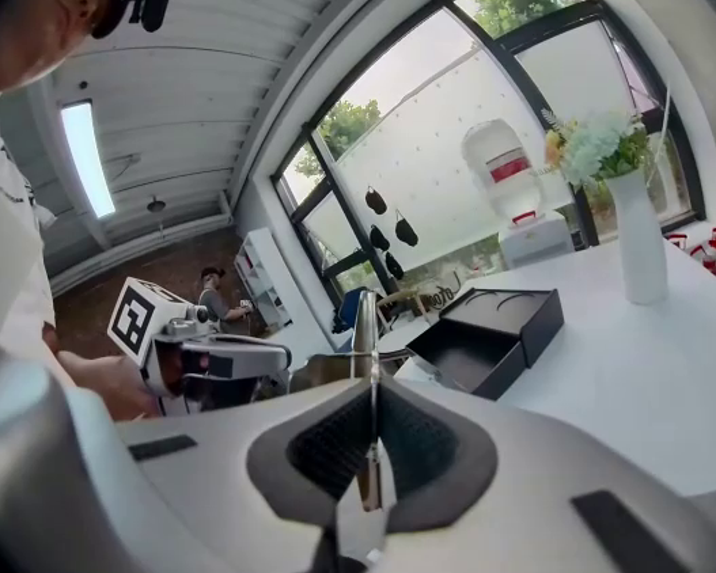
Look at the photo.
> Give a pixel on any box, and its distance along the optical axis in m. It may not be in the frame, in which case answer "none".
(492, 331), 0.33m
